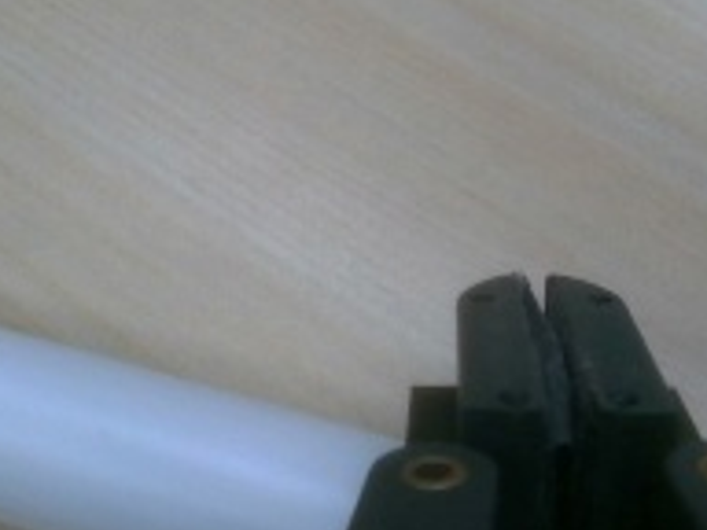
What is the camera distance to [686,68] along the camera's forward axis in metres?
0.152

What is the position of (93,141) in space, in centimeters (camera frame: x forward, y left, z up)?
(15.7, 4.7, 2.3)

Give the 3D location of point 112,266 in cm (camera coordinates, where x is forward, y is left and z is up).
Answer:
(14.7, 4.1, 0.0)

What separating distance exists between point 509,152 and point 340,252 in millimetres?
37

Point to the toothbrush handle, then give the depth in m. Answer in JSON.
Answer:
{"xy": [27, 428], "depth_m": 0.119}

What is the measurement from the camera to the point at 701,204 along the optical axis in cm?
14.0

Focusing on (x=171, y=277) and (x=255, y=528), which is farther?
(x=171, y=277)

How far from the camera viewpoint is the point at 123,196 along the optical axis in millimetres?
152

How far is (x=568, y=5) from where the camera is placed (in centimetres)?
16.0

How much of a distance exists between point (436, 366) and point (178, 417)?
4.2 centimetres

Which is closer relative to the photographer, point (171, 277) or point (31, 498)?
point (31, 498)

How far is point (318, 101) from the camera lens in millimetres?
156

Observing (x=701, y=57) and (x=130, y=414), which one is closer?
(x=130, y=414)

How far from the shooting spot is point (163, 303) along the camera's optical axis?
14.3 cm

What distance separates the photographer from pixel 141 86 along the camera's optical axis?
16.1cm

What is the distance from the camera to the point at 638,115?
148mm

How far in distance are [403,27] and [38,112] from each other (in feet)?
0.234

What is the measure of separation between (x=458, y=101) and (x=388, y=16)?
24 mm
